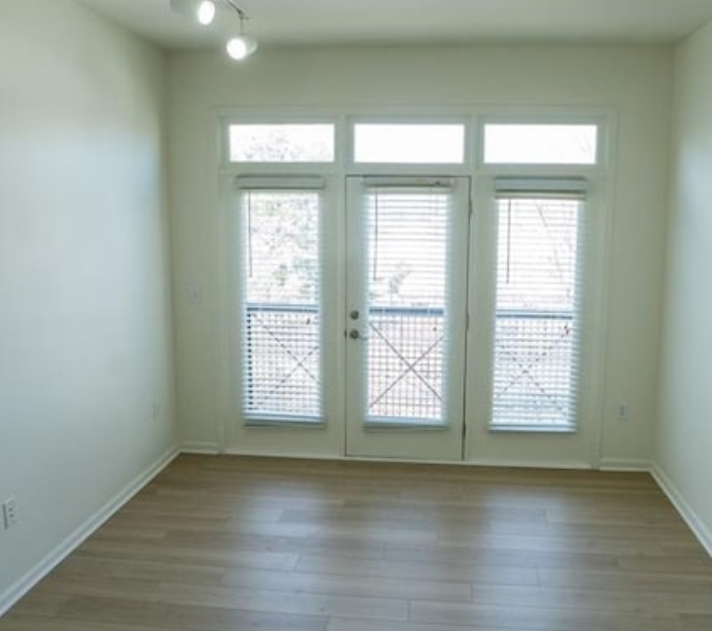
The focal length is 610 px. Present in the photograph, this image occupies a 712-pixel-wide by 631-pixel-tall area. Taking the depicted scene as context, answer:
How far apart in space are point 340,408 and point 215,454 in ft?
3.11

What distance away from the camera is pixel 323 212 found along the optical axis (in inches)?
157

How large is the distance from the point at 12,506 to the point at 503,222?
305 centimetres

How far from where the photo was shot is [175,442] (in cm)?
434

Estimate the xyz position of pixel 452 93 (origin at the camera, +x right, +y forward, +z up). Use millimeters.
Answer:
(606, 3769, 1394)

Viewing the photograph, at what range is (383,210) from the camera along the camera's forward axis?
3926 millimetres

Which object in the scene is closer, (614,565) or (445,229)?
(614,565)

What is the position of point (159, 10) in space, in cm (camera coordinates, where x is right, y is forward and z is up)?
(-101, 308, 157)

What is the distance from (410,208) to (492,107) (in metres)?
0.81

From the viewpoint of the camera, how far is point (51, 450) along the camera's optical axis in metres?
2.95

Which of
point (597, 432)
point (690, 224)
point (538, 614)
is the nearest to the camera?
point (538, 614)

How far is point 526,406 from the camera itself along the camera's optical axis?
4.07m

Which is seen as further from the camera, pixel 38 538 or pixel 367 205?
pixel 367 205

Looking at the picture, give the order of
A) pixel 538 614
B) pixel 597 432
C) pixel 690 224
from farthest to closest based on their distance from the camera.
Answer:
1. pixel 597 432
2. pixel 690 224
3. pixel 538 614

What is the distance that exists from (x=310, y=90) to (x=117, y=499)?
2.74 metres

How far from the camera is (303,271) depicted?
13.3 ft

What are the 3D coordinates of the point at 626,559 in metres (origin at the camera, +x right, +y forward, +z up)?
(1.33, 3.03, -1.19)

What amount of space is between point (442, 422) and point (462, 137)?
6.16 ft

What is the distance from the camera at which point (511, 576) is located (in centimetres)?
289

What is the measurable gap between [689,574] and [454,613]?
1193mm

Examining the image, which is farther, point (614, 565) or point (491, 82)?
point (491, 82)

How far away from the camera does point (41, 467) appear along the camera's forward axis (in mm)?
2883

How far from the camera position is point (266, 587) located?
9.21ft
